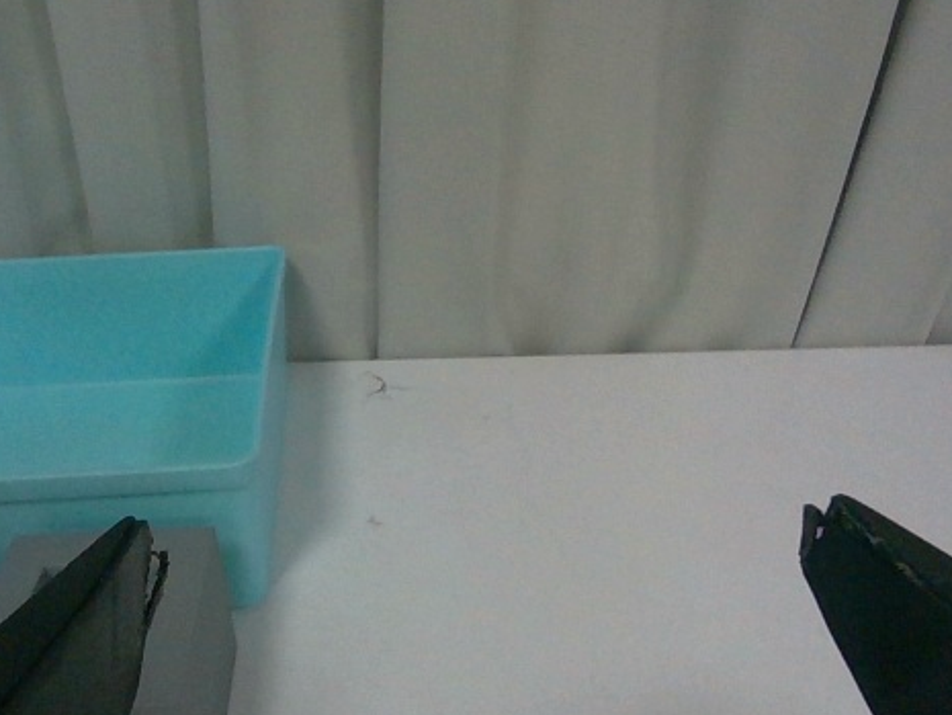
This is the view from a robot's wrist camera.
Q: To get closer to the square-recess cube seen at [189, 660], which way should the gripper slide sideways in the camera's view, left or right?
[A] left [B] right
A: A
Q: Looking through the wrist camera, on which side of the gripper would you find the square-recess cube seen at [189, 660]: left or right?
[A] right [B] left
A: B
